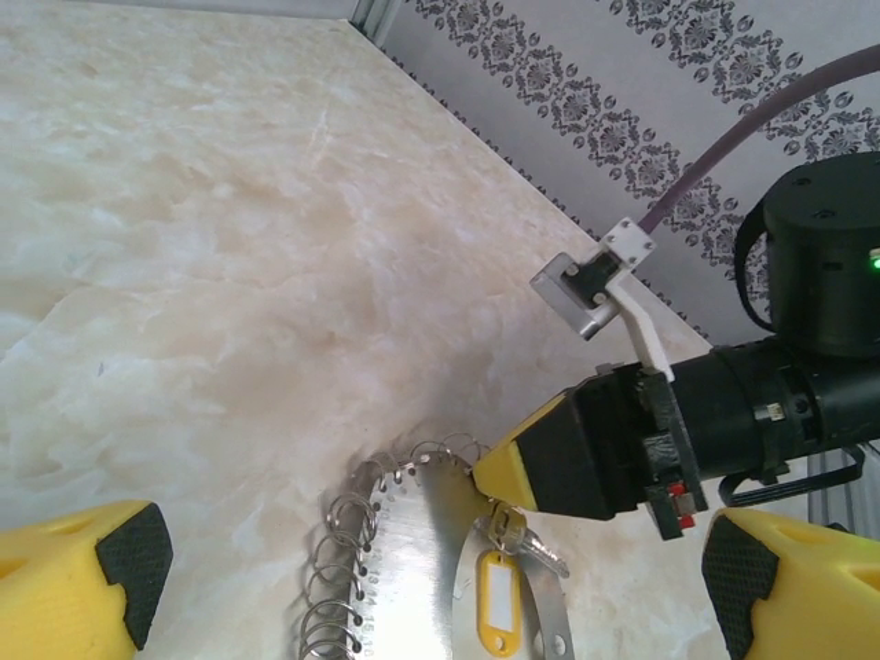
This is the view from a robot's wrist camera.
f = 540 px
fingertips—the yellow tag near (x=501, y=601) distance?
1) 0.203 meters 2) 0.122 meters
1
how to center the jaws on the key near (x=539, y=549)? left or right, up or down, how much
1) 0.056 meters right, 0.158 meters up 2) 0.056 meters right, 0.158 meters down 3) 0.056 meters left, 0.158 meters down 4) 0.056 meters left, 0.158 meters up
2
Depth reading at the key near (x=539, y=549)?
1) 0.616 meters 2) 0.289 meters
2
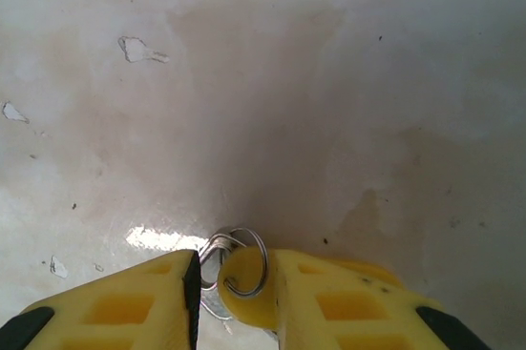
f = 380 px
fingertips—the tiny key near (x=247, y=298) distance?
0.013 meters
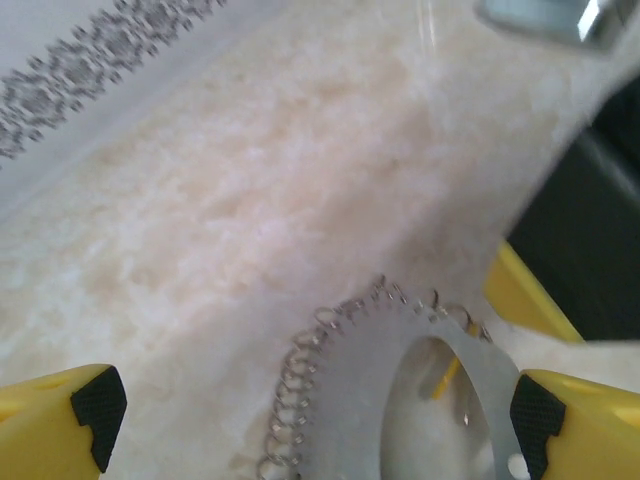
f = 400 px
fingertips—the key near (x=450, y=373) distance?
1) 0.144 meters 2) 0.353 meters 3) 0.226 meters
1
